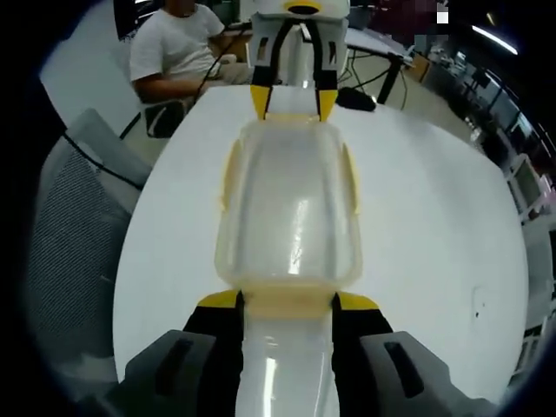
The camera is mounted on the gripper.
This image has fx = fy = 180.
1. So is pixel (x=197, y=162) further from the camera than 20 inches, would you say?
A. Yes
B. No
B. No
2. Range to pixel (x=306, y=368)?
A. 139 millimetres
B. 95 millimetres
A. 139 millimetres
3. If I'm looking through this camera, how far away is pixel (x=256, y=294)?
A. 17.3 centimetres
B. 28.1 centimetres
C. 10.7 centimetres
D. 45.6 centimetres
C. 10.7 centimetres
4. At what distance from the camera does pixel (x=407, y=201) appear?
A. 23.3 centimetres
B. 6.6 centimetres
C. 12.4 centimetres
A. 23.3 centimetres
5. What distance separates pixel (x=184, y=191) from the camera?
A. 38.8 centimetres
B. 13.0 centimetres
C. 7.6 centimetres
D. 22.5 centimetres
D. 22.5 centimetres
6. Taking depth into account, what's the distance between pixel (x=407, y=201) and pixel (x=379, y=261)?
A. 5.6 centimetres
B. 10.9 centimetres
B. 10.9 centimetres
